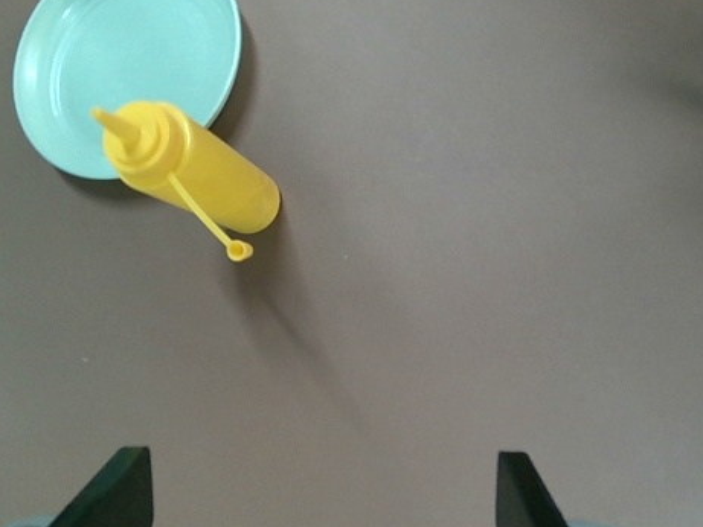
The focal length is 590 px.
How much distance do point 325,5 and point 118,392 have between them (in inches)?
13.10

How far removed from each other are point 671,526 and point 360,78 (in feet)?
1.169

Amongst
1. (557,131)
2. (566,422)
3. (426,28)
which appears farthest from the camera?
(426,28)

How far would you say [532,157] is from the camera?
1.292 ft

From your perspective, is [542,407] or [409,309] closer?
[542,407]

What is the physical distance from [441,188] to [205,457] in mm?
252

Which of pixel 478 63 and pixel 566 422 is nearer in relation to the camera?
pixel 566 422

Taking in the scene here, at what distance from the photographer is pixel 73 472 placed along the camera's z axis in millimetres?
446

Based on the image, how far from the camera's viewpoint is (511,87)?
1.326 ft

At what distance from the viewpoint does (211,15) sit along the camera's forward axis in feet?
1.515

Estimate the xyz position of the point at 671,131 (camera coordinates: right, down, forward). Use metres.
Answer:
(0.209, -0.086, 0.374)

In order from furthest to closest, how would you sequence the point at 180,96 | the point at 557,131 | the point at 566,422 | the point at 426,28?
the point at 180,96 > the point at 426,28 > the point at 557,131 > the point at 566,422

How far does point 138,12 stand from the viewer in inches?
18.95

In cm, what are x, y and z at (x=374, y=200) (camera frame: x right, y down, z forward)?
(1.6, -4.5, 41.7)

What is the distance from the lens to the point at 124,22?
0.484m

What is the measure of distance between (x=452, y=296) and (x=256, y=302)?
0.457ft

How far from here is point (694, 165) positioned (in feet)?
1.209

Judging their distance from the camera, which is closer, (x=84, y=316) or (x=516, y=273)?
(x=516, y=273)

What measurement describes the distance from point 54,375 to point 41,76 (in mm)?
244

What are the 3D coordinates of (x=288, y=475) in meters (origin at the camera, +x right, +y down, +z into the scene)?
(-0.042, 0.144, 0.404)

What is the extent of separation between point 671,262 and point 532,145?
0.381 ft

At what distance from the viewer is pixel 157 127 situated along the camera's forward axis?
0.288 meters

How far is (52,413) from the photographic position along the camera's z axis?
45.8 centimetres
